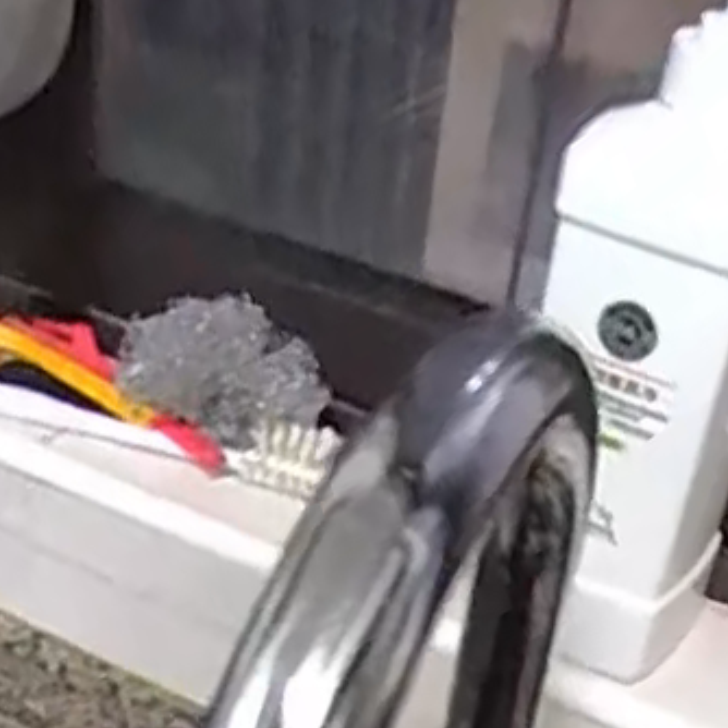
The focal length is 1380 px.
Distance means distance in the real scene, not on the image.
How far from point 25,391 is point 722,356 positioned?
0.357 m

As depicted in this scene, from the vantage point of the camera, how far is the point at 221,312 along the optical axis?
0.628 meters

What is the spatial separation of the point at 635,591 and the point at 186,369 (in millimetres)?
229

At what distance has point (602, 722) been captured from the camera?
529 mm

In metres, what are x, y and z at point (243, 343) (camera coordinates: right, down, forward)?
(-0.053, -0.009, 0.613)

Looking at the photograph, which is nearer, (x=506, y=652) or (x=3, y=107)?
(x=506, y=652)

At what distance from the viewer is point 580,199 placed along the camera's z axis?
1.600 ft

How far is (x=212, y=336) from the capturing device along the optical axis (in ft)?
2.050

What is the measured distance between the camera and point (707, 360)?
47.4 cm

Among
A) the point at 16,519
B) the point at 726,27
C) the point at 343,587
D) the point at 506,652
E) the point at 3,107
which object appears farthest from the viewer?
the point at 16,519

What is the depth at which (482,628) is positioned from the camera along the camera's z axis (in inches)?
14.41

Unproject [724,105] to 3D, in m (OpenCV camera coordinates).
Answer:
(0.121, -0.086, 0.467)

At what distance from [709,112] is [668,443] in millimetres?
115

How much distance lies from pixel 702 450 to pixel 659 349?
0.043m

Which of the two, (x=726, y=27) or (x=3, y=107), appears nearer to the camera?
(x=726, y=27)

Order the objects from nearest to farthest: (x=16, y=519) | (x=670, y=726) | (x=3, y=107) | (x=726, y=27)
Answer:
(x=726, y=27)
(x=670, y=726)
(x=3, y=107)
(x=16, y=519)

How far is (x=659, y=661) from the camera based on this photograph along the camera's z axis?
55.4 cm

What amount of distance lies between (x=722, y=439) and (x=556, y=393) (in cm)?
26.9

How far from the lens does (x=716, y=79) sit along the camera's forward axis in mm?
467

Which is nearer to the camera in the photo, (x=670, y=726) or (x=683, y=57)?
(x=683, y=57)

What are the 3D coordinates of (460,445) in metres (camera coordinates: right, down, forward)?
(0.016, 0.014, 0.228)

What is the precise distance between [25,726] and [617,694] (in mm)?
324

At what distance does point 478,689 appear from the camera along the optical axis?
380 mm
